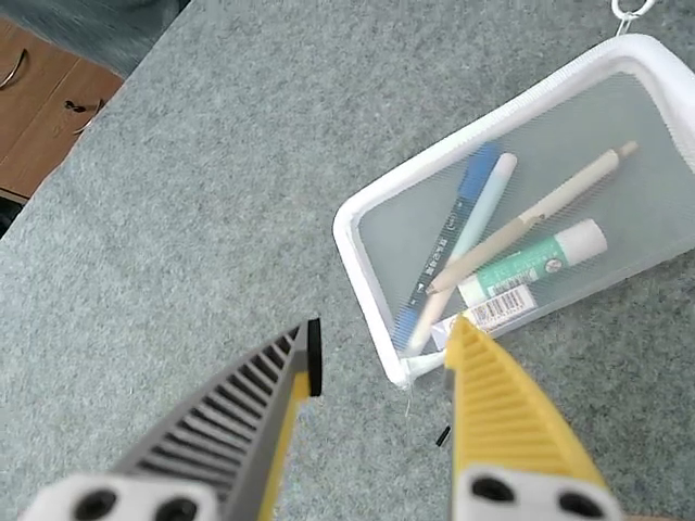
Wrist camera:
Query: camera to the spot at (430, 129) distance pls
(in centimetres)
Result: 34 centimetres.
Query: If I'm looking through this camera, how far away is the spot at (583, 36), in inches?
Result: 12 inches.
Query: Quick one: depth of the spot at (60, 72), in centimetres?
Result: 128 centimetres.
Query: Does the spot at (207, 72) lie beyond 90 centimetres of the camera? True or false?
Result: False.
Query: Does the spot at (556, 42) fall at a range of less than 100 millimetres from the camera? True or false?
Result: False.
